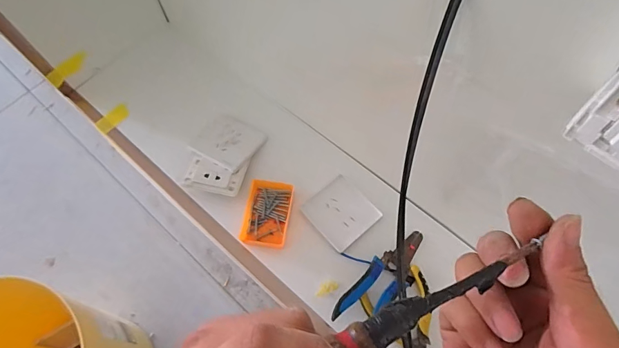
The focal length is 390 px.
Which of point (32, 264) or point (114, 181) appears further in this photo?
point (114, 181)

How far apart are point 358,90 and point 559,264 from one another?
2.246 ft

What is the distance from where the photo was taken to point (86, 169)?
831 millimetres

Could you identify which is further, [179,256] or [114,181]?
[114,181]

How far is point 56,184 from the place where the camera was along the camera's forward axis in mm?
817

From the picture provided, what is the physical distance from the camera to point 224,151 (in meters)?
0.583

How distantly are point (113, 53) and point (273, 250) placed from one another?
1.470 feet

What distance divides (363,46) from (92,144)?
634 millimetres

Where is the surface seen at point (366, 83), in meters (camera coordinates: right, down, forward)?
(0.122, -0.195, 0.835)

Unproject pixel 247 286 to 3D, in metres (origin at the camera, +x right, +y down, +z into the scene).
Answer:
(-0.115, 0.209, 0.725)

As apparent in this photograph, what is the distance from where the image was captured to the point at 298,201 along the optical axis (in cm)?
56.8

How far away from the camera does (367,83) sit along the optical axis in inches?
32.88

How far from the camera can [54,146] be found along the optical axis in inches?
34.01

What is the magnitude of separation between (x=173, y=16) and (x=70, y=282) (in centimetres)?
52.1

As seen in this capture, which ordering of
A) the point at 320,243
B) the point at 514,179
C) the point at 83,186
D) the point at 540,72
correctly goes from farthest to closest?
the point at 83,186 > the point at 320,243 > the point at 514,179 > the point at 540,72

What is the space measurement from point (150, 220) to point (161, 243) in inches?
2.13

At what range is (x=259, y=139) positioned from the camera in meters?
0.612

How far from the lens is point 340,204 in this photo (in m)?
0.567

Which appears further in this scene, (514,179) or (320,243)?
(320,243)

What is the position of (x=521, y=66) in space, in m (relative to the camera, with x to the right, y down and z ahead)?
(0.155, -0.078, 0.284)

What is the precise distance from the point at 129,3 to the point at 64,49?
0.129m

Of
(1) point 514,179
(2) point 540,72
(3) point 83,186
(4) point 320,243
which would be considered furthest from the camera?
(3) point 83,186

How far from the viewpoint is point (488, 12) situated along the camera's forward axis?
26.7 cm
